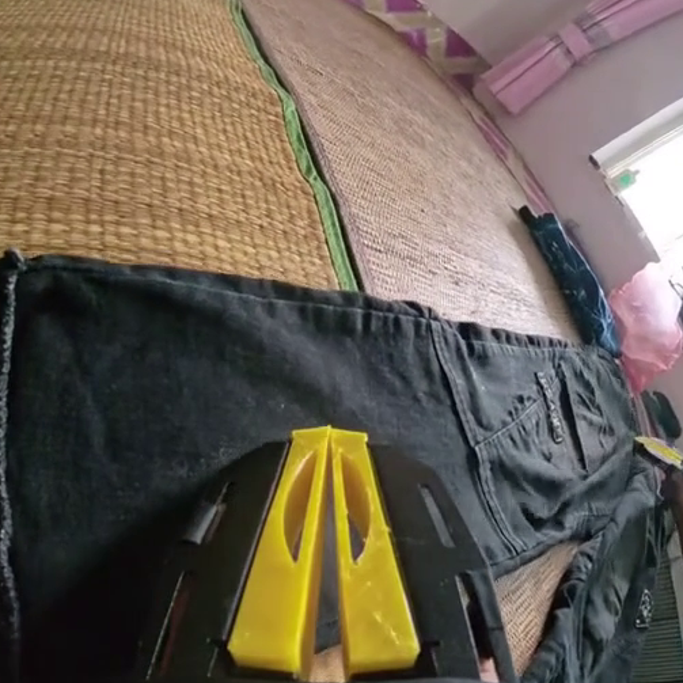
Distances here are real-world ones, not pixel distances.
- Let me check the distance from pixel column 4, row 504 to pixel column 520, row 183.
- Close to 213.5 cm.
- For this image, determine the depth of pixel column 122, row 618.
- Its depth is about 13.7 cm.
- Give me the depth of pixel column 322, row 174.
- The depth is 48.7 cm.
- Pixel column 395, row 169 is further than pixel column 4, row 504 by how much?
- The gap is 56.2 cm.
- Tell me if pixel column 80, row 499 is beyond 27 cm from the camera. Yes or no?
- No
